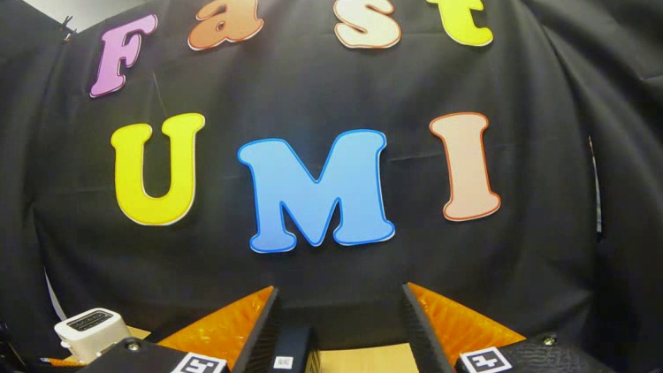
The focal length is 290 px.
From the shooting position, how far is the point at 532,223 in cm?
58.0

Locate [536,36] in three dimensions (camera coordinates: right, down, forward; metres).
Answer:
(0.590, -0.475, 0.538)

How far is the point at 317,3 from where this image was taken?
0.613 metres

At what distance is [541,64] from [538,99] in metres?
0.123

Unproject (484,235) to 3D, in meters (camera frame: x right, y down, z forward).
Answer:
(0.364, 0.137, 0.596)

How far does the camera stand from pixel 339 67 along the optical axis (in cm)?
60.8

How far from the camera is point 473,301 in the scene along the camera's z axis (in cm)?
59.6

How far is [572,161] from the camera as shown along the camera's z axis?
543 mm

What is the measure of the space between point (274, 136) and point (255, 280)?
37.8 centimetres

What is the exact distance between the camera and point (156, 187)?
0.614 m

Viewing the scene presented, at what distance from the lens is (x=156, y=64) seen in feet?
2.014

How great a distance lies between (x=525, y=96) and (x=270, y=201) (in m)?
0.703

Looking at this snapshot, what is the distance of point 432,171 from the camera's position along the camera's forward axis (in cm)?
60.3

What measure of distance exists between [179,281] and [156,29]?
82.7cm

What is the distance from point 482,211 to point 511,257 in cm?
17.3

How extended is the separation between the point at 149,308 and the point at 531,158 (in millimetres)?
1116

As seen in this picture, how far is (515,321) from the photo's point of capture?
579 millimetres

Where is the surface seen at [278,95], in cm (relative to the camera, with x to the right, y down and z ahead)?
(-12.3, -23.5, 61.1)
